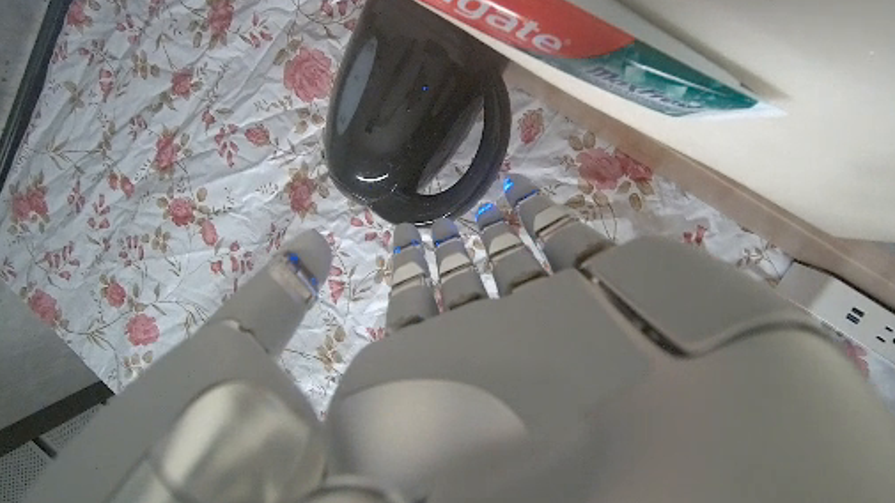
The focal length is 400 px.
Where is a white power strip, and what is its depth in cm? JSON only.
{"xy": [863, 325], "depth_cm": 44.5}
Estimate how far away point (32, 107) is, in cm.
83.5
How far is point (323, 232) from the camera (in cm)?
64.0
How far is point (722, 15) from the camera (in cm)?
11.9
